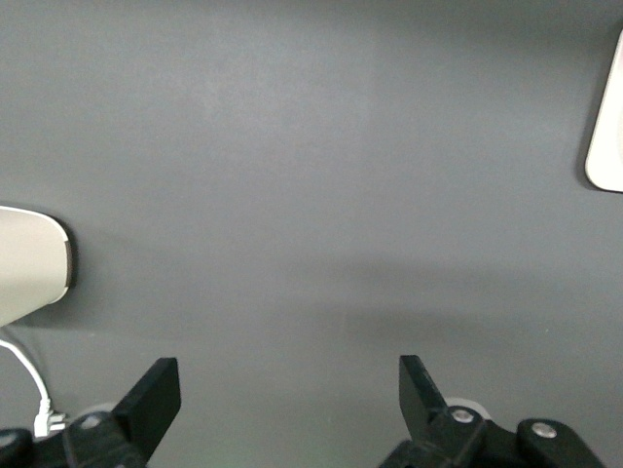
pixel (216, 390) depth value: 59 cm.
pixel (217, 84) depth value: 50 cm.
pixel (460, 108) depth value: 49 cm.
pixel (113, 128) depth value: 51 cm.
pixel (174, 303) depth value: 56 cm.
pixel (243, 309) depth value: 56 cm.
